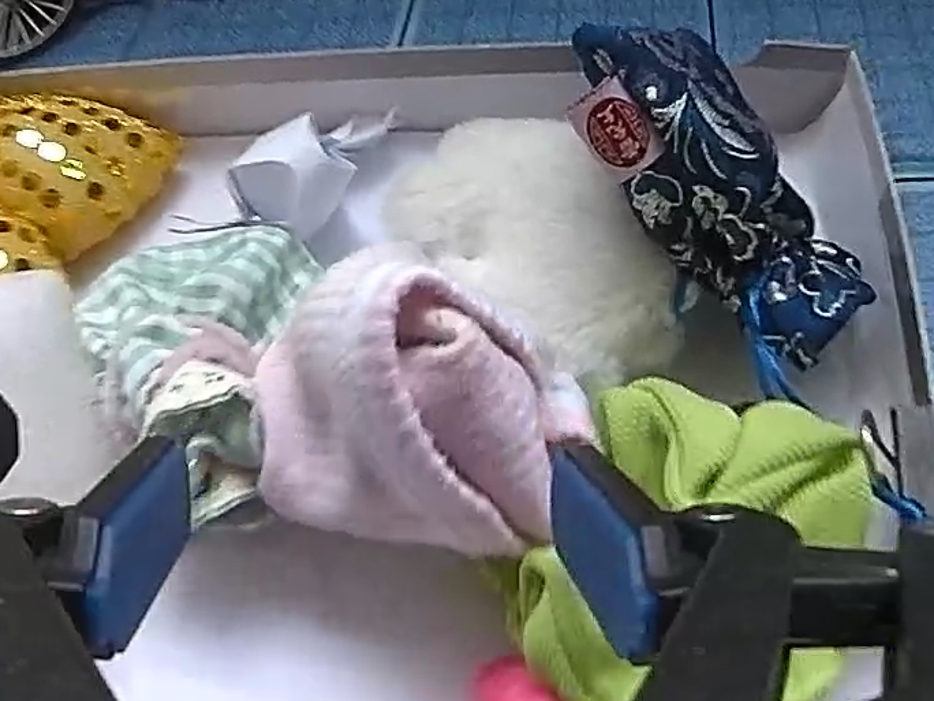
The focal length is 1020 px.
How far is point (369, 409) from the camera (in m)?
0.183
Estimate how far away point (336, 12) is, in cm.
38.6
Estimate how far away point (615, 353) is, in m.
0.226
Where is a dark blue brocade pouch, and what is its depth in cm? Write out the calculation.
Pixel: (714, 198)
Endpoints: (603, 25), (822, 349)
Span in pixels = sqrt((822 - 603)**2 + (349 - 25)**2) = 391 px
Real span ~ 8.8 cm
Distance = focal length * real span / span in pixels = 1020 * 8.8 / 391 = 23.0 cm
